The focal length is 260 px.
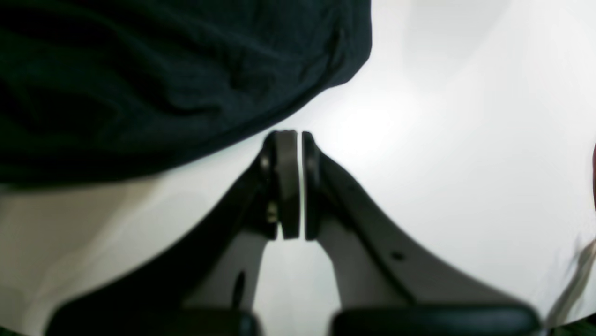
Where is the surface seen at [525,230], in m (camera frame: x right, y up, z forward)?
(0.286, -0.079, 0.319)

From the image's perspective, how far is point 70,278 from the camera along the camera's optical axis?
0.149 m

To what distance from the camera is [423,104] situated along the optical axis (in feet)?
0.779

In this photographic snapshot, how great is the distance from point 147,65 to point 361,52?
0.155 metres

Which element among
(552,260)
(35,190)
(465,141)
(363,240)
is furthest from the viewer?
(552,260)

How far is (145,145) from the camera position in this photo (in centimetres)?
15.4

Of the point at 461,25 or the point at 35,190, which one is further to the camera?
the point at 461,25

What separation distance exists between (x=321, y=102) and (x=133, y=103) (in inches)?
4.95

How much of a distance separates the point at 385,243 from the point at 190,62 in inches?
6.47

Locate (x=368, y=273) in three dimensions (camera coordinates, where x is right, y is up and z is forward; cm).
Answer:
(1.7, -2.5, 6.0)

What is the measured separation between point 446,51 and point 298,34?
15.2 cm

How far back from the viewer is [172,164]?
0.538 feet

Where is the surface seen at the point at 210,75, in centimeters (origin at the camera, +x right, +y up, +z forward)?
(-5.9, 6.2, 17.2)

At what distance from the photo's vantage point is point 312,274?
20.9cm

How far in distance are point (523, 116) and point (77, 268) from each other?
439 millimetres

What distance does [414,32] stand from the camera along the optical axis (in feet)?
0.743

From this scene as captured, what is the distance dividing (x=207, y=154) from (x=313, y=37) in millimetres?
117

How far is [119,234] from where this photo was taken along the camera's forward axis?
157mm

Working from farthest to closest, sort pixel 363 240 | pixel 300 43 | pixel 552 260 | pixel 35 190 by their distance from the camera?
pixel 552 260
pixel 300 43
pixel 35 190
pixel 363 240

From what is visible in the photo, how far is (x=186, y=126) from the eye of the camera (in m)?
0.163

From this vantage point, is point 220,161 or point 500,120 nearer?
point 220,161

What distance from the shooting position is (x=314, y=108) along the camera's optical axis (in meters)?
0.197
